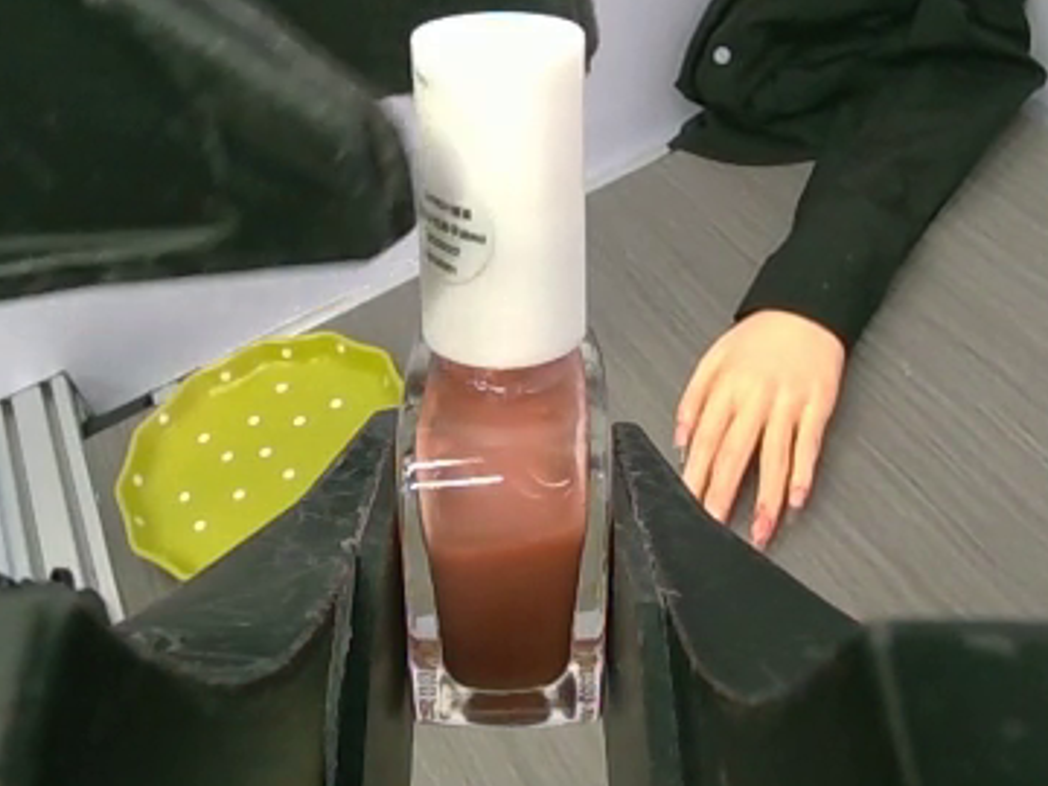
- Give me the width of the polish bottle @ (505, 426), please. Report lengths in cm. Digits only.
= 1.9
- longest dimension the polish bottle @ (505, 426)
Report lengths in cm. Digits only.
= 7.1
